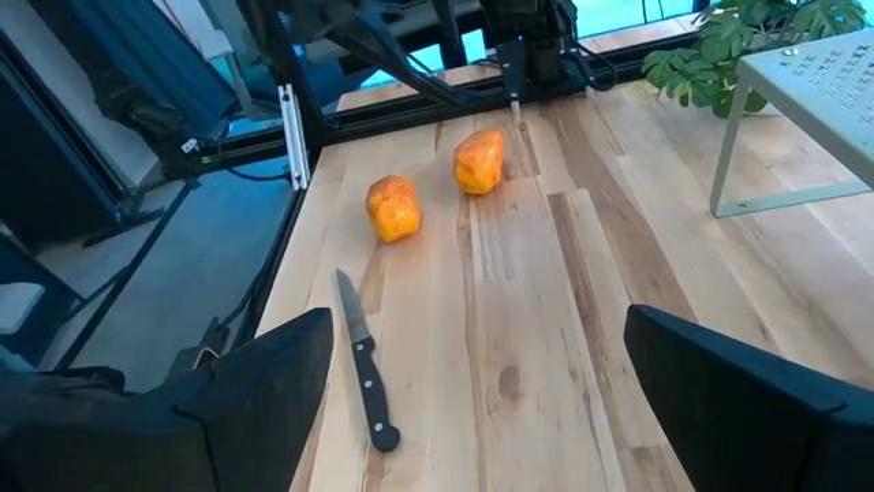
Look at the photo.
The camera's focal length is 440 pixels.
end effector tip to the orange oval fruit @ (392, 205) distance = 373 mm
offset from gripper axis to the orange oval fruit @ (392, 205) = left: 68 mm, down: 69 mm
